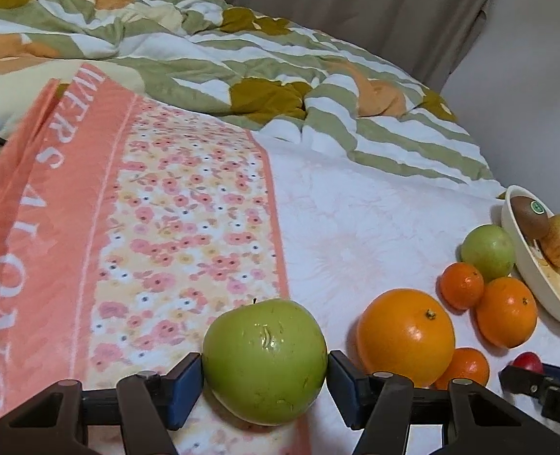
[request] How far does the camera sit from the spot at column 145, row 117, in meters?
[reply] Looks like 0.285 m.
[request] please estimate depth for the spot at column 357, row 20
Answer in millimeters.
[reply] The spot at column 357, row 20 sits about 1257 mm away.
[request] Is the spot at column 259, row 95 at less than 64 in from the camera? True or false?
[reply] True.
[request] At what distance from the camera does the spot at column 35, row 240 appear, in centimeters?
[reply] Estimated at 16.9 cm.
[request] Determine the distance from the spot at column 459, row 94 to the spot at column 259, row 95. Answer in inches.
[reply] Around 39.2 in.
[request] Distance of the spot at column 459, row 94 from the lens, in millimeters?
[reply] 1255 mm, roughly.
